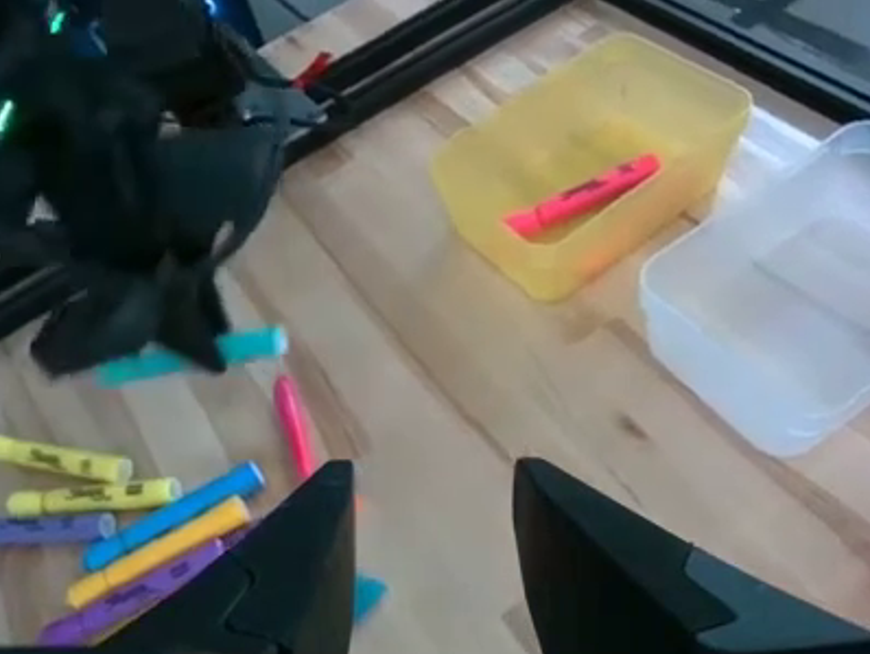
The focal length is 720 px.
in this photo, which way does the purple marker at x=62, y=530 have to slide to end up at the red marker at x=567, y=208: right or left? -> right
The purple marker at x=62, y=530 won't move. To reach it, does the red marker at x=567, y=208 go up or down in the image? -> down
